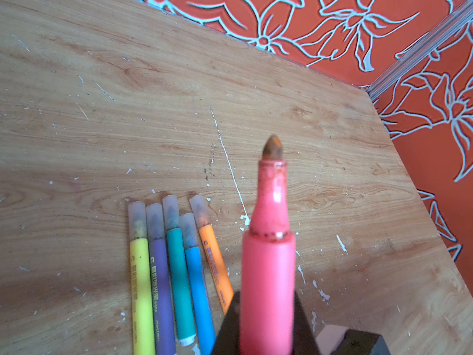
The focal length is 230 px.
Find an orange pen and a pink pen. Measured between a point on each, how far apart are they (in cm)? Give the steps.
Orange pen: pixel (199, 207), depth ≈ 26.4 cm
Pink pen: pixel (269, 238), depth ≈ 6.0 cm
Difference in the image plane ≈ 7.6 cm
Depth difference = 26.4 - 6.0 = 20.4 cm
Total distance = √(difference in the image plane² + depth difference²) = √(7.6² + 20.4²) = 21.8 cm
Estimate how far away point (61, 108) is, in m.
0.244
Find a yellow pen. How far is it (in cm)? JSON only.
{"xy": [140, 269], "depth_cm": 20.7}
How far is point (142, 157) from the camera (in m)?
0.266
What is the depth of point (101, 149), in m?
0.247
